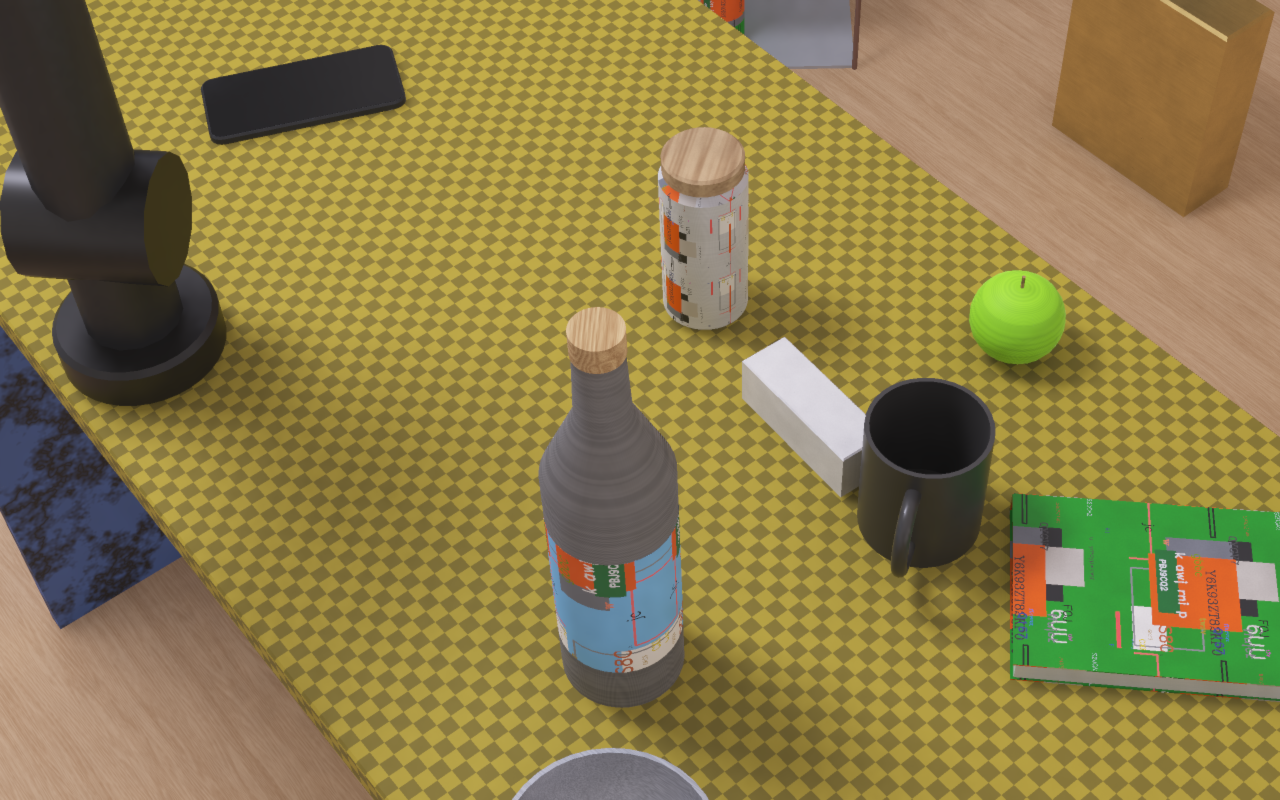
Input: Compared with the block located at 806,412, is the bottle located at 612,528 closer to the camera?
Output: Yes
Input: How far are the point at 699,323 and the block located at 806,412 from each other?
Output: Approximately 0.13 m
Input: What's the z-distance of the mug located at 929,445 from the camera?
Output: Approximately 1.25 m
